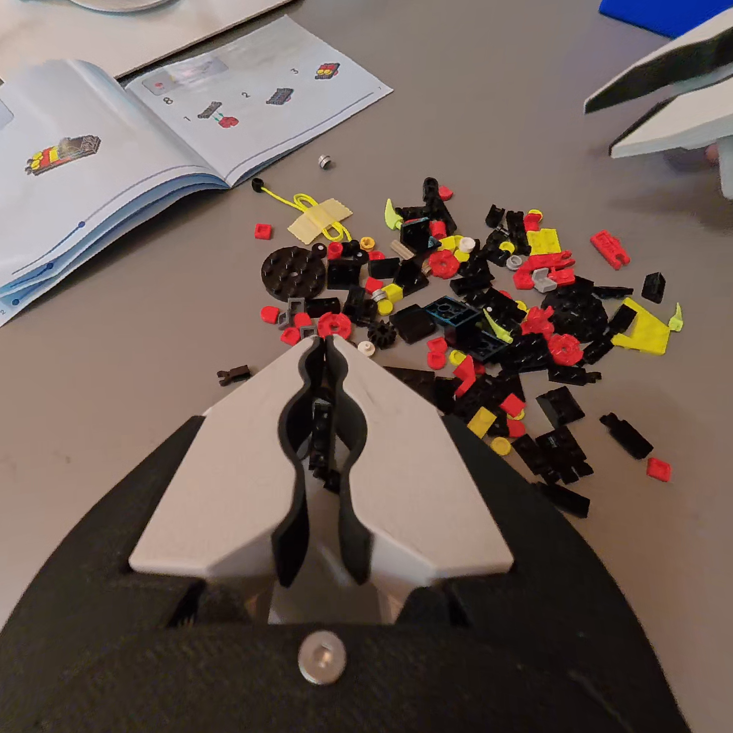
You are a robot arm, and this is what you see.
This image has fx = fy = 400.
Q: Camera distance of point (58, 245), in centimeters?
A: 17 cm
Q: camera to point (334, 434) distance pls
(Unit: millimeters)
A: 169 mm
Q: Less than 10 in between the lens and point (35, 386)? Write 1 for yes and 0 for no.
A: 1
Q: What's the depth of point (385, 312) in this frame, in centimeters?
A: 20 cm
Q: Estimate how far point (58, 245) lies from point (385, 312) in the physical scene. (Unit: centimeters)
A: 15 cm
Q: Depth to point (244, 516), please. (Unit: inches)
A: 3 in
